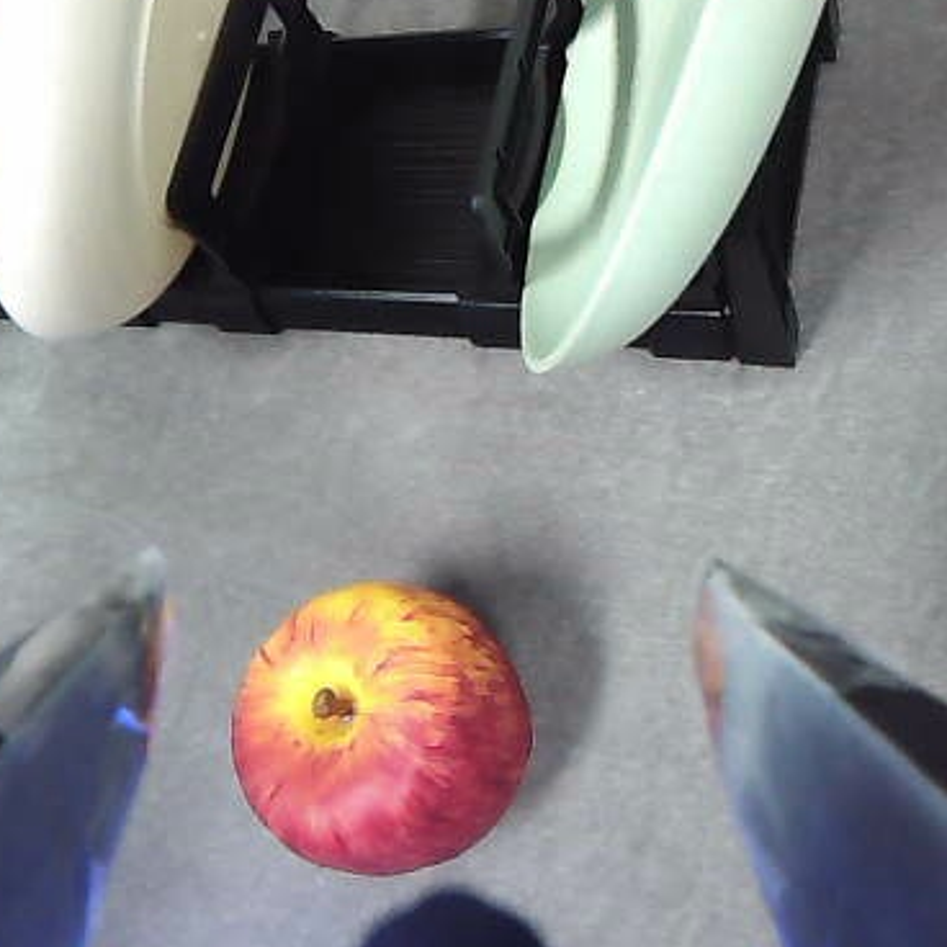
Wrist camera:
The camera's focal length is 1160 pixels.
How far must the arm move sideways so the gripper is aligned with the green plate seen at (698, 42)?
4.4 cm right.
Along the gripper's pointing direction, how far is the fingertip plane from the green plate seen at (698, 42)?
10.1 cm.
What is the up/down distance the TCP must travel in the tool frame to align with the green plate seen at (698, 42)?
5.3 cm up.
